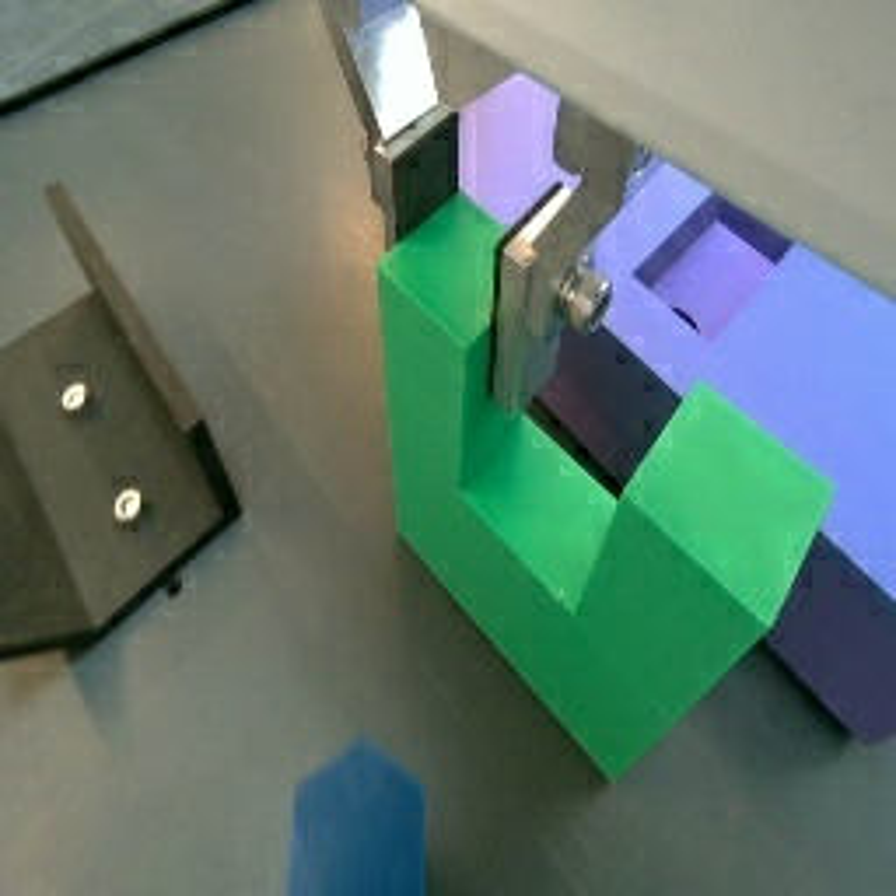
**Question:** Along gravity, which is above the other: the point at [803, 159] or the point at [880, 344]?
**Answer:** the point at [803, 159]

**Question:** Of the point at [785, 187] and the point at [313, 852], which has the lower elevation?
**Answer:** the point at [313, 852]

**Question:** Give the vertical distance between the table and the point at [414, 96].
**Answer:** roughly 11.6 cm

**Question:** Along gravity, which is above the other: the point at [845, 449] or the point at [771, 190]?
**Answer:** the point at [771, 190]

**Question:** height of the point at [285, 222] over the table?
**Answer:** roughly 0.0 cm

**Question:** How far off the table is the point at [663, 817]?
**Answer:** roughly 0.0 cm

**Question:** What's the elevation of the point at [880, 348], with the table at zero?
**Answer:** roughly 5.4 cm

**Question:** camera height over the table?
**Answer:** roughly 19.2 cm

